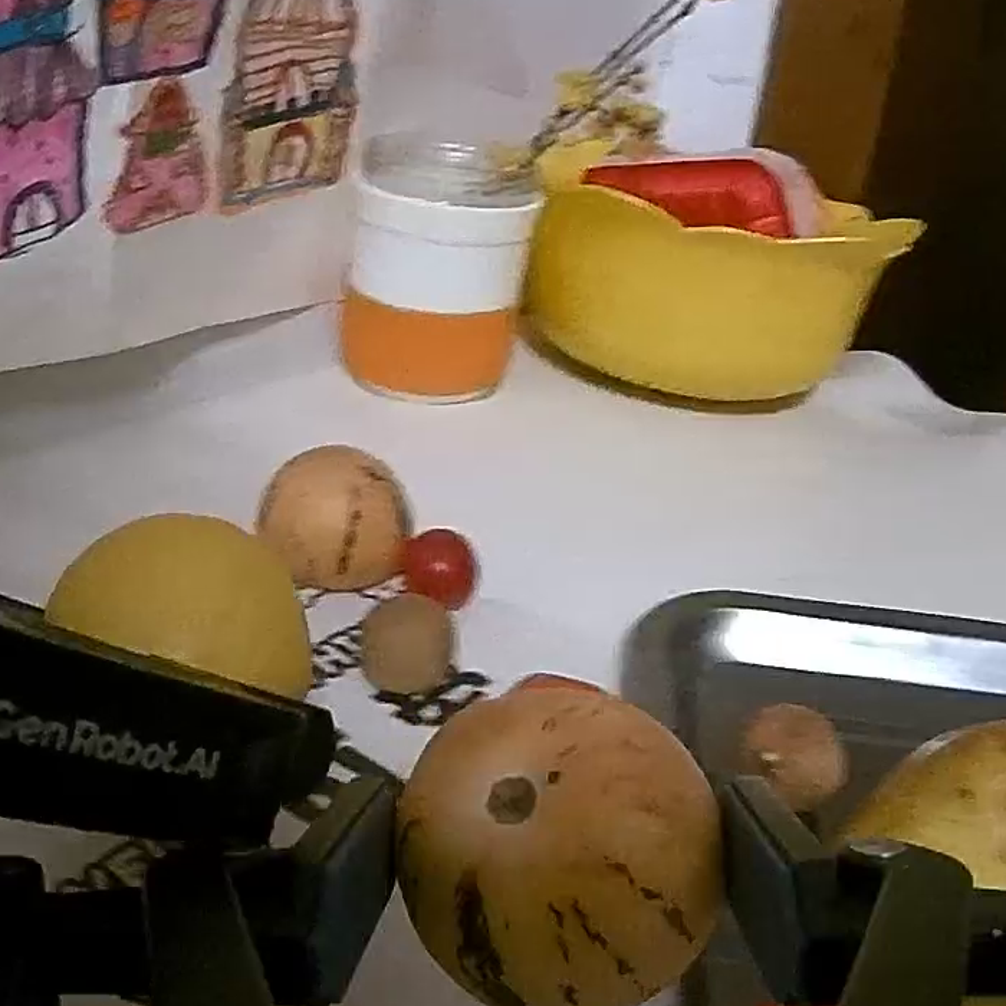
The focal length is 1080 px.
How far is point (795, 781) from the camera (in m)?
0.252
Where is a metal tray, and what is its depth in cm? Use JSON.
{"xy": [893, 679], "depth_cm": 32.7}
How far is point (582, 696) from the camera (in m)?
0.145
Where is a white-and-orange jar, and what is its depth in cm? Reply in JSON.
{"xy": [439, 263], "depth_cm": 43.6}
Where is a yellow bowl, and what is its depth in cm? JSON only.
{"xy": [726, 315], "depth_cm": 47.1}
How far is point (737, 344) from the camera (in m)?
0.484
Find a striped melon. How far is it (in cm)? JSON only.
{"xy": [558, 827], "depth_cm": 12.8}
